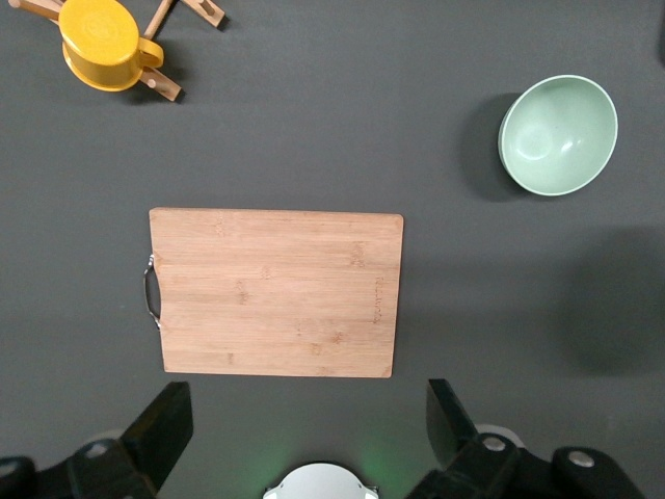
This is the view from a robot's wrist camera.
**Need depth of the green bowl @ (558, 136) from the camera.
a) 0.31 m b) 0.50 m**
b

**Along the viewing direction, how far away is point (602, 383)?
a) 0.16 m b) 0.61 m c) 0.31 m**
b

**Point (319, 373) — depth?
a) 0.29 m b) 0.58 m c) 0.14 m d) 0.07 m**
b

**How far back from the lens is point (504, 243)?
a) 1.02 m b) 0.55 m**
b

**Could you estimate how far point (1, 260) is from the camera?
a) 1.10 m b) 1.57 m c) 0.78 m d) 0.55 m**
d

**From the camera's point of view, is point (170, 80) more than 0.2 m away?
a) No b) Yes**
b

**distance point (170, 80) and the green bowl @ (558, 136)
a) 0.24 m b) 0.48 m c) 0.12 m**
b

